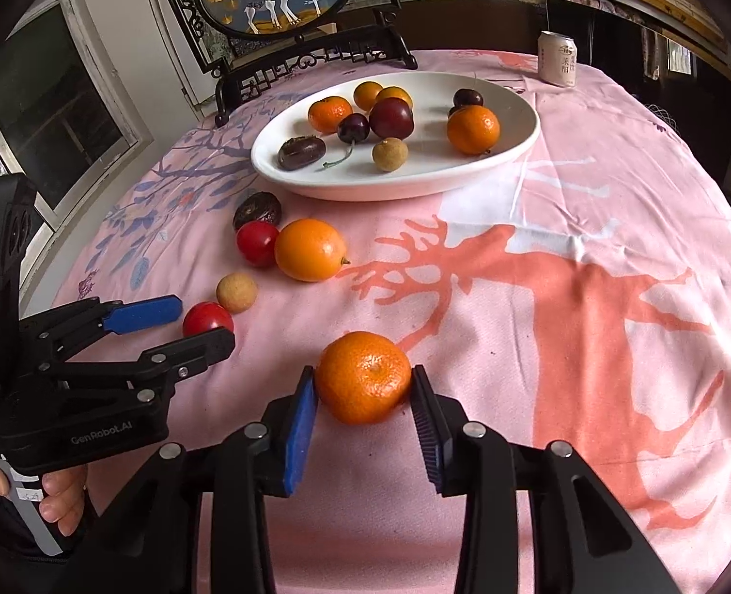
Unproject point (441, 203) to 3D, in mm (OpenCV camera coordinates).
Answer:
(50, -62, 186)

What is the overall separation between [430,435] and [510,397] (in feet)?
0.179

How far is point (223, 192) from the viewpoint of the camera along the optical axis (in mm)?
268

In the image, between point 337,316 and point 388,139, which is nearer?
point 337,316

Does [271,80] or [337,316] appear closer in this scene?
[337,316]

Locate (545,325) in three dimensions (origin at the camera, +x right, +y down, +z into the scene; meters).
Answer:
(0.086, 0.013, 0.124)

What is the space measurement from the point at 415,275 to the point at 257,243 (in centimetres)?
9.6

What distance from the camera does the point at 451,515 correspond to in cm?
9.0

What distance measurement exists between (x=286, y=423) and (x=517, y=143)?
0.214m

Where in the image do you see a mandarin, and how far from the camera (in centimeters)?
[363, 378], 10.6 centimeters

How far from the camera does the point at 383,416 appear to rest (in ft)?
0.349

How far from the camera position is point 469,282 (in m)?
0.148

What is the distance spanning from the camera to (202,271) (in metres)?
0.204

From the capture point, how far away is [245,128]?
38.3 cm

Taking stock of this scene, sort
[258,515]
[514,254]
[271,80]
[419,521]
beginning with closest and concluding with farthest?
[258,515], [419,521], [514,254], [271,80]

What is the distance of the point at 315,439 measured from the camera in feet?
0.395

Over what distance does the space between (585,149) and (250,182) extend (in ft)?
1.051

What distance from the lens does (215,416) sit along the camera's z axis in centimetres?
13.5
